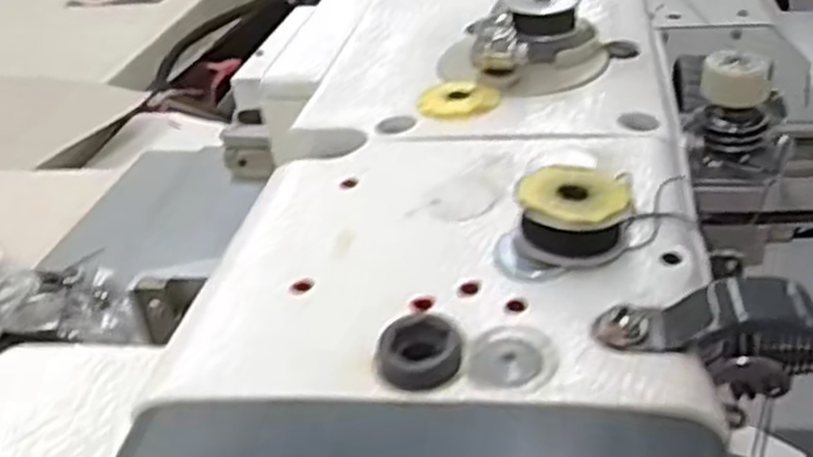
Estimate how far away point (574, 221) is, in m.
0.171
